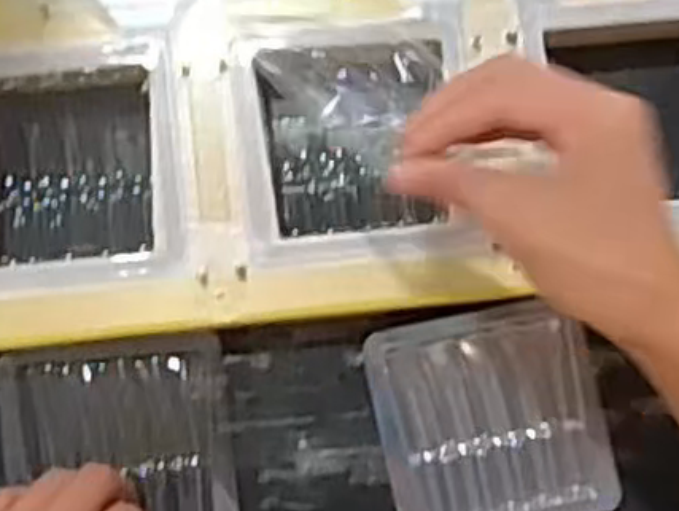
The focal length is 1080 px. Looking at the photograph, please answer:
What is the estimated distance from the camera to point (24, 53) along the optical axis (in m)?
0.50

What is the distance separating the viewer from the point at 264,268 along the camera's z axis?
494 mm

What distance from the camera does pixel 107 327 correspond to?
49.9 centimetres

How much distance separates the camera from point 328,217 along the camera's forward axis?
50.7 centimetres

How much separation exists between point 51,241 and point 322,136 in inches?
5.22

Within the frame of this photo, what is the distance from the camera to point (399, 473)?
1.664 ft

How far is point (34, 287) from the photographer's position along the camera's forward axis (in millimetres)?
498

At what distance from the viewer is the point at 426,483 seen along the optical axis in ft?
1.67

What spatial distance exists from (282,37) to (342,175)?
2.72 inches

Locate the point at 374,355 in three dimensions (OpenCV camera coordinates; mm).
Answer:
(17, 47, 506)

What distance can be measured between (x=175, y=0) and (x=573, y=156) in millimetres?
213

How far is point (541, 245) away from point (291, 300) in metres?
0.14

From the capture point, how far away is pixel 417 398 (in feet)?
1.67

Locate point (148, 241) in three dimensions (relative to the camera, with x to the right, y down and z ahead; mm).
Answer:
(-86, -7, 502)

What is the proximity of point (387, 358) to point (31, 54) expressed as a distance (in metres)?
0.21

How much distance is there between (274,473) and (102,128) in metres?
0.18

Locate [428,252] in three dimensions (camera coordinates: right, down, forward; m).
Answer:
(0.041, -0.001, 0.498)

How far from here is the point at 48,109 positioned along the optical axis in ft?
1.66
